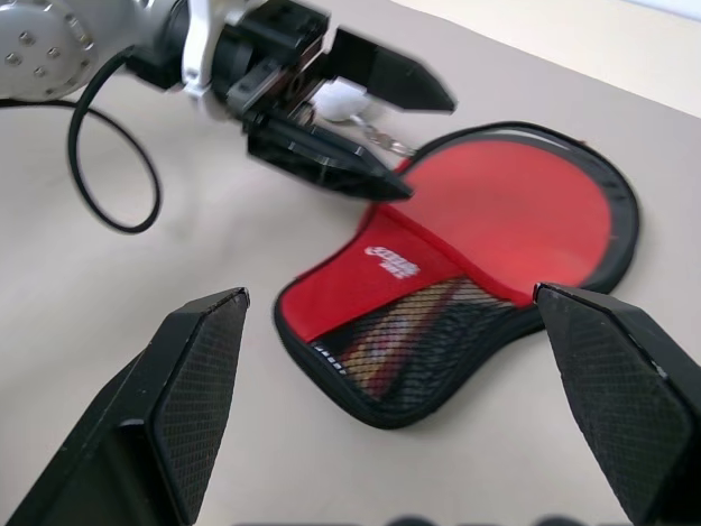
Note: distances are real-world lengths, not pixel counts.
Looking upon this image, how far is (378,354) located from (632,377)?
0.17 m

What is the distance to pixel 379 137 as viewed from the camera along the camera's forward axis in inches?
14.02

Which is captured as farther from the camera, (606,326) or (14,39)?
(14,39)

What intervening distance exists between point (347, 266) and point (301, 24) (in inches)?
5.18

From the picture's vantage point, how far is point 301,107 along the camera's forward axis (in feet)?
0.76

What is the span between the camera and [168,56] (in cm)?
21.4

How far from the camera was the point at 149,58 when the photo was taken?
0.21 m

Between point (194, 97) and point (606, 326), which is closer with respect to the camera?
point (606, 326)

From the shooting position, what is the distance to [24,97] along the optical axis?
0.21 meters

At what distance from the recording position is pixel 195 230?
30.5cm

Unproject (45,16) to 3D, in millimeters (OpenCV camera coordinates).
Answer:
(-134, -109, 191)

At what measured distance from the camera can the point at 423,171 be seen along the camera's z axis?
1.025 feet

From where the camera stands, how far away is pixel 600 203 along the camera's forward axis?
289 mm

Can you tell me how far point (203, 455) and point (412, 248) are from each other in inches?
8.35

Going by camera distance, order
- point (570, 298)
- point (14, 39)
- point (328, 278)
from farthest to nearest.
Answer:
point (328, 278) → point (14, 39) → point (570, 298)

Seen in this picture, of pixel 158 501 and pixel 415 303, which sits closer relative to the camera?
pixel 158 501

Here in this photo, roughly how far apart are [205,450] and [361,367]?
159 mm

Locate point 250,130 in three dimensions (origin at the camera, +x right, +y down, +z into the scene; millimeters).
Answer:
(-47, -62, 205)

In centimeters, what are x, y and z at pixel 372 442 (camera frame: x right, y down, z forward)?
(1.2, 9.3, 23.0)

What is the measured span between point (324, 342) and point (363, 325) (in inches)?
0.91

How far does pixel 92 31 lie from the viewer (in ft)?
0.67

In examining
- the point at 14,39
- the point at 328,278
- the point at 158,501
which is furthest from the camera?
the point at 328,278
